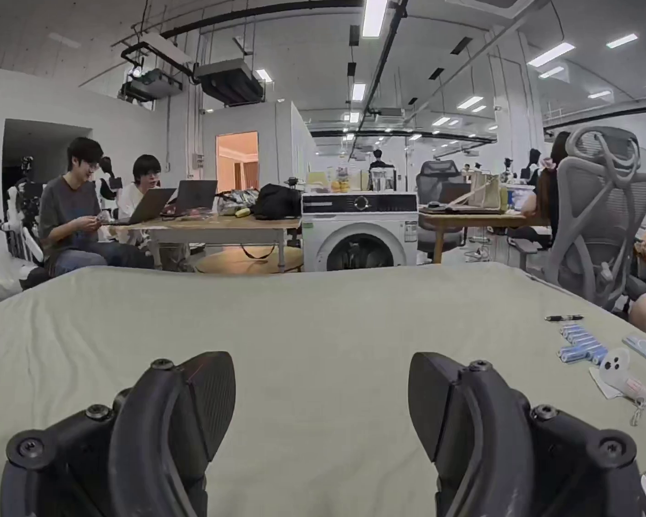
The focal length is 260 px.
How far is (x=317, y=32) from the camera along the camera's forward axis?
489.8cm

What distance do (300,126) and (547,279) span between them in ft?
22.88

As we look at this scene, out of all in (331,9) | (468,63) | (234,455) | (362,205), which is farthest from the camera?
(468,63)

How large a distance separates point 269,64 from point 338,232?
7.40 meters

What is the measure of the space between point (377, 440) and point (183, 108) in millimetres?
6789

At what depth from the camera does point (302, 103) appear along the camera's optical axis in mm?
7129

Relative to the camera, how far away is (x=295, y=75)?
653.9 cm

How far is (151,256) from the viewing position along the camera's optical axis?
135.4cm

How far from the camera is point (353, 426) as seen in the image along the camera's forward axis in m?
0.30

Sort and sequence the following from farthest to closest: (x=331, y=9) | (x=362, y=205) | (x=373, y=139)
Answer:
(x=373, y=139) > (x=331, y=9) > (x=362, y=205)

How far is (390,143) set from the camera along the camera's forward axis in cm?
745.3

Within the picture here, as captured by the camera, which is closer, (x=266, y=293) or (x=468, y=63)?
(x=266, y=293)

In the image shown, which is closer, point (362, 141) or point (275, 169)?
point (275, 169)

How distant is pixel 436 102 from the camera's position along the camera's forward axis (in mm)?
6908

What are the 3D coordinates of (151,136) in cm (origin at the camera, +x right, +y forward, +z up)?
(-394.4, 467.8, 272.8)

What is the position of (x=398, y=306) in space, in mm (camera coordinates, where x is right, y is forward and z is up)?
(196, 655, -125)

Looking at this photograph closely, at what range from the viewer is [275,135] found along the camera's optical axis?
18.719 ft

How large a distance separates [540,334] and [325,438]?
1.594 ft

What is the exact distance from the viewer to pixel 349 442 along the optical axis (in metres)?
0.27

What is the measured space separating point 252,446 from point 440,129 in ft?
30.42

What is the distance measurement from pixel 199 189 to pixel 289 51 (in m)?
6.76

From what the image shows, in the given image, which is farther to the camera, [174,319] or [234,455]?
[174,319]

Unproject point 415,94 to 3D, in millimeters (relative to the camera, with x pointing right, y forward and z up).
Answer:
(3065, 7059, 5289)
